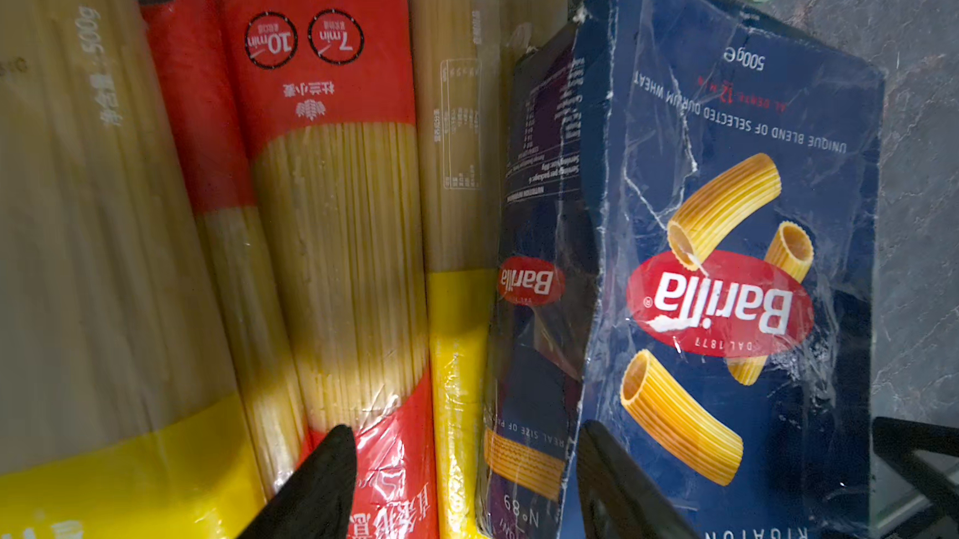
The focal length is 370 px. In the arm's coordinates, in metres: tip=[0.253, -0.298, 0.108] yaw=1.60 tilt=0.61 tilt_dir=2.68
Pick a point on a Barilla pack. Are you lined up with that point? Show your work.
Barilla pack: pixel (684, 311)
Spot straight below the gripper: (421, 382)
Error right in the image ≈ 0.077 m
Error up in the image ≈ 0.030 m
Image right, in the arm's axes = (cos(yaw), sin(yaw)) = (cos(1.60), sin(1.60)) = (-0.029, 1.000)
Image up, in the arm's axes = (-sin(yaw), cos(yaw)) = (-1.000, -0.029)
Move = error right × image right + error up × image up = 0.077 × (-0.029, 1.000) + 0.030 × (-1.000, -0.029) = (-0.032, 0.076) m
New position = tip + move = (0.253, -0.298) + (-0.032, 0.076) = (0.221, -0.222) m
Length of the move = √((-0.032)² + 0.076²) = 0.082 m
Lined up (within 0.02 m)? 0.082 ≥ 0.02, so no
